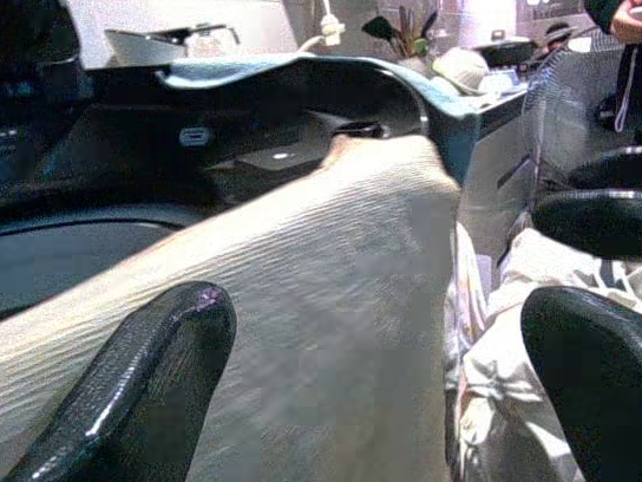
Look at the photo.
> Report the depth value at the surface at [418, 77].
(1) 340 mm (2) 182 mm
(1)
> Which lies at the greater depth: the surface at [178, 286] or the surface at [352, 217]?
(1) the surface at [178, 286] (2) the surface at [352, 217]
(2)
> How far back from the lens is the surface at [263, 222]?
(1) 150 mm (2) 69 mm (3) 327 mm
(1)
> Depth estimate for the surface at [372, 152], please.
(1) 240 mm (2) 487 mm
(1)
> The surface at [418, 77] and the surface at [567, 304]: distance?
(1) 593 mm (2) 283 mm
(2)
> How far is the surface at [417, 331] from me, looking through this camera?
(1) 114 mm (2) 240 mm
(2)
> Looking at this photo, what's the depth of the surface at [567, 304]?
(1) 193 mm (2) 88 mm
(2)
